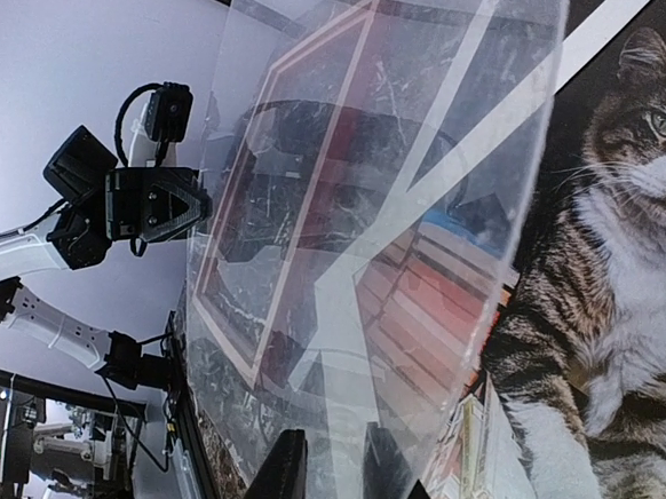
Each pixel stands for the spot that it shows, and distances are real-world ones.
The distance separating the spot at pixel (592, 92) and the spot at pixel (188, 180) is roughly 29.6 cm.
The distance from the camera to the spot at pixel (57, 187) is 34.0 cm.
Seen from the camera, the spot at pixel (560, 142) lies at a depth of 17.0 cm.
Ranking the spot at pixel (80, 335) and the spot at pixel (571, 71) by depth, the farther comes out as the spot at pixel (80, 335).
From the viewpoint of this photo, the spot at pixel (188, 180) is 31.0 cm away.
From the viewpoint of this photo, the spot at pixel (529, 266) is 17.1 cm away.
